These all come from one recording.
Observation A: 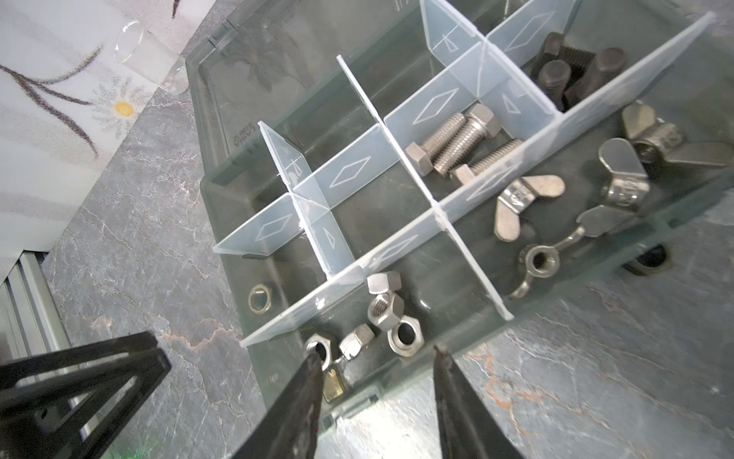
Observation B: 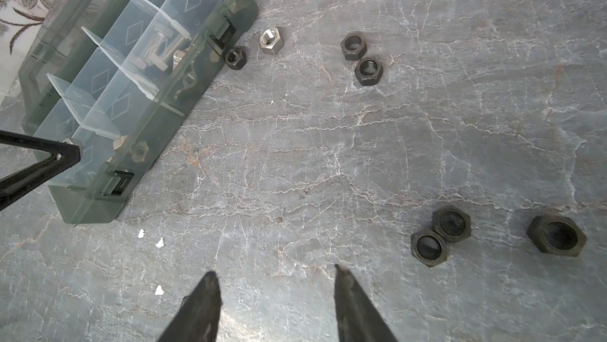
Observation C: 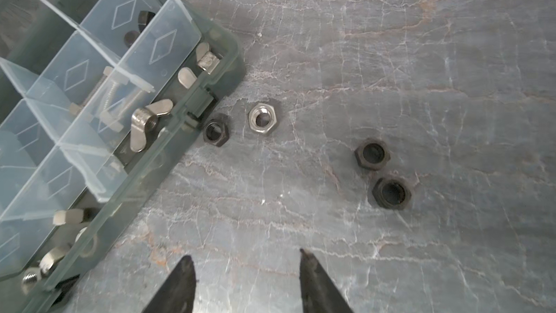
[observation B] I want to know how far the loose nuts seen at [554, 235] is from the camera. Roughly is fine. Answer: Approximately 16cm.
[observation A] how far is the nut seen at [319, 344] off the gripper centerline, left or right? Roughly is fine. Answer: It's 4cm left.
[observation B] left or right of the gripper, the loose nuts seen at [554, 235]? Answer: Pretty sure it's right.
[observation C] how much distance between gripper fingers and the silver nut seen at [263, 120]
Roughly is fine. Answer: roughly 13cm
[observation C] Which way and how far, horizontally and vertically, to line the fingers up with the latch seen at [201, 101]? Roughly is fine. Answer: Move 3cm left and 3cm up.
